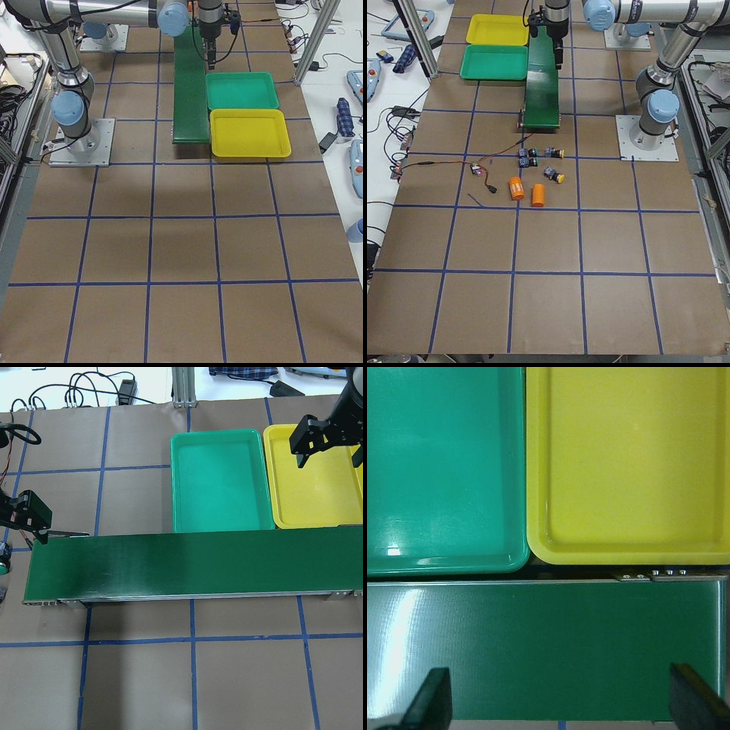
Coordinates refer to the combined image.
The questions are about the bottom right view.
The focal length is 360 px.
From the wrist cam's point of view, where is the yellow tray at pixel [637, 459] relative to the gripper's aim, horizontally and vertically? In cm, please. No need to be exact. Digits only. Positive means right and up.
+12, +13
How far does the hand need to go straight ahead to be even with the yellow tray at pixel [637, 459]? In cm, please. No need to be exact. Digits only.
30
